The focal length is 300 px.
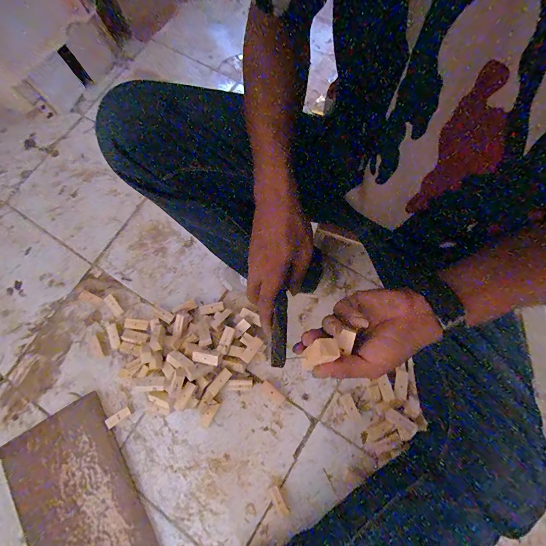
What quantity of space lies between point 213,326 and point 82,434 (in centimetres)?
32.5

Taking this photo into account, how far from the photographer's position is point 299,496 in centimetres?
54.7

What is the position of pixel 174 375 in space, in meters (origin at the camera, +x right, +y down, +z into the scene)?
(-0.186, 0.193, 0.557)

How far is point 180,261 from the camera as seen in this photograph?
68.6 cm

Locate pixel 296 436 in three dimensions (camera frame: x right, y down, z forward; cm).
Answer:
(4.5, 31.7, 57.5)

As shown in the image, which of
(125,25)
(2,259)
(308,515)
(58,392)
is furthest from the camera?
(125,25)

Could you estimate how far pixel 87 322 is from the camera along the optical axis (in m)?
0.646

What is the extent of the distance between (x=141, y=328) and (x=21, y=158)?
0.562 m

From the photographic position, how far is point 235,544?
53.2 centimetres

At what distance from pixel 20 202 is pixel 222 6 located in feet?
2.655

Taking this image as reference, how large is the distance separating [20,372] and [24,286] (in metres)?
0.186

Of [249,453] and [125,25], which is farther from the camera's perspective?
[125,25]

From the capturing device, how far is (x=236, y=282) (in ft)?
2.022

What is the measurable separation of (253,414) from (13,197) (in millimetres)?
784

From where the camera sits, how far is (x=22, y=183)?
2.433 feet

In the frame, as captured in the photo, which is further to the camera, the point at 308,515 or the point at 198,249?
the point at 198,249

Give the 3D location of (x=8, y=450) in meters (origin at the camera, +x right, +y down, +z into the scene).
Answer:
(-0.519, 0.348, 0.578)

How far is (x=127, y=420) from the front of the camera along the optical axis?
1.944 ft

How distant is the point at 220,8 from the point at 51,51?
50.7 centimetres

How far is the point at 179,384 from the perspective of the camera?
1.767 ft

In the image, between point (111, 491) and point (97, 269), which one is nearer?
point (111, 491)

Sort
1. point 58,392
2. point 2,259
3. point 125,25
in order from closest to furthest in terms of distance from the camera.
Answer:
1. point 58,392
2. point 2,259
3. point 125,25

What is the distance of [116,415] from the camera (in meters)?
0.592
